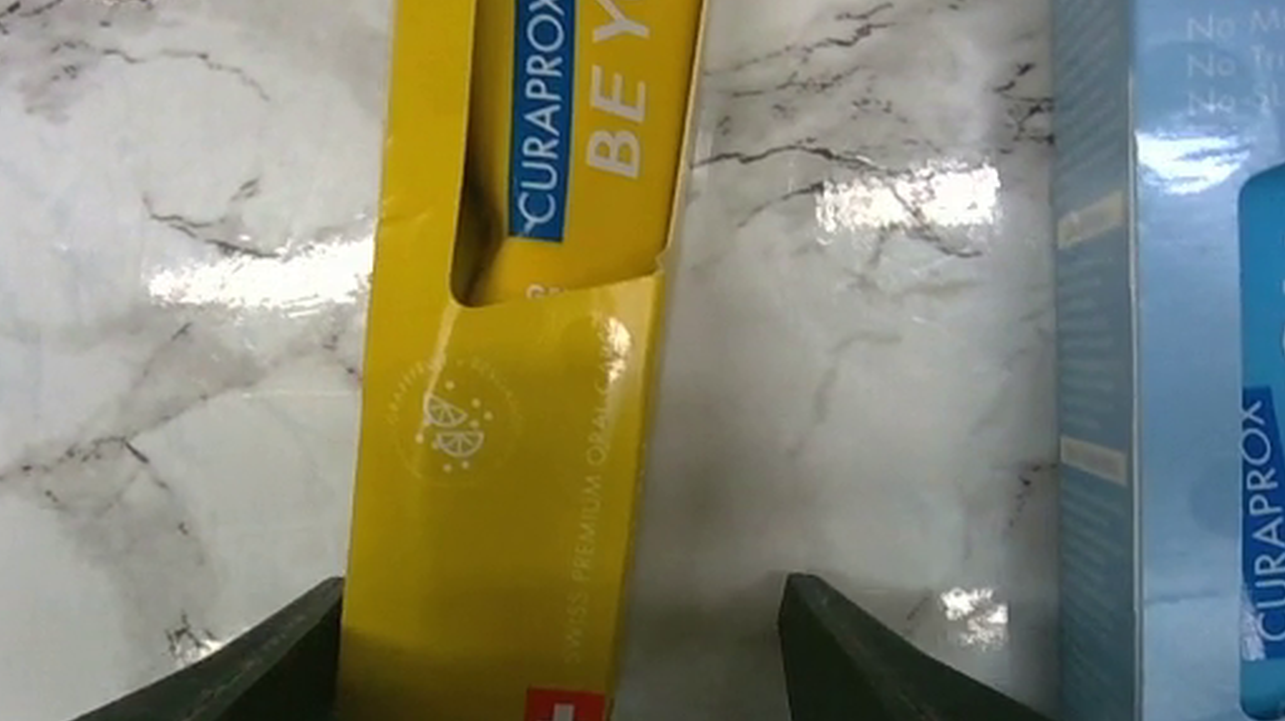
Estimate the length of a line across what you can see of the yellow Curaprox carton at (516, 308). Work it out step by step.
Real size: about 3.4 cm
Edges: (367, 297), (661, 320)
Size in the image = sqrt((661 - 367)^2 + (320 - 297)^2) = 295 px
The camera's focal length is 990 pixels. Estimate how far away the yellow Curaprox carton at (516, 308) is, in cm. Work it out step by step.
Depth = focal length * real size / size in the image = 990 * 3.4 / 295 = 11.4 cm
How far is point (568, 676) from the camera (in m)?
0.12
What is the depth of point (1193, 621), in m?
0.11
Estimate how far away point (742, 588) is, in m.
0.15
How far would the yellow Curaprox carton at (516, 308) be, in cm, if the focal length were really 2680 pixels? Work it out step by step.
Depth = focal length * real size / size in the image = 2680 * 3.4 / 295 = 30.9 cm
